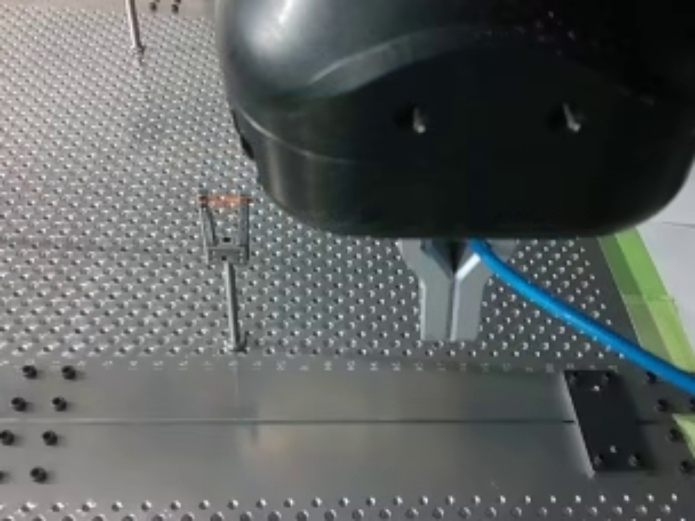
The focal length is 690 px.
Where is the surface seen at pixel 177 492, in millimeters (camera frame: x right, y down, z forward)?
(-123, 169, 512)

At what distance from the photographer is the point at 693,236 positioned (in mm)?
754

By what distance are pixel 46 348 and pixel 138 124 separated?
32.1cm

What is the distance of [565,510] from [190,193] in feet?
1.571

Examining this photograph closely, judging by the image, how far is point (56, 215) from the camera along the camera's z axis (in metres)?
0.706

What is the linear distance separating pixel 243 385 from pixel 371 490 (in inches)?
5.49

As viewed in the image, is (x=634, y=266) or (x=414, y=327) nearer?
(x=414, y=327)

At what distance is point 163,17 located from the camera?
39.47 inches

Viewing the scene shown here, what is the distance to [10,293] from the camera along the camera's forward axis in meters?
0.634

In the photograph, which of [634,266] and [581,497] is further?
[634,266]

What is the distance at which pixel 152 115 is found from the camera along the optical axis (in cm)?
83.8

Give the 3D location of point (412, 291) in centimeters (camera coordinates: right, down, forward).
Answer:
(6.3, 3.0, 67.1)

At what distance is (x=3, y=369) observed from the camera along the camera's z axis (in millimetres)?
578

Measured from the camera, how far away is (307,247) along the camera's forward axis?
0.702 m

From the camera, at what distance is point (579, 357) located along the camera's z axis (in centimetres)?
62.6

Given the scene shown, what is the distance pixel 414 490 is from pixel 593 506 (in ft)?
0.457

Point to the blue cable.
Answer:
[636,357]

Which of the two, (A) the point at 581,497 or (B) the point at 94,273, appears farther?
(B) the point at 94,273
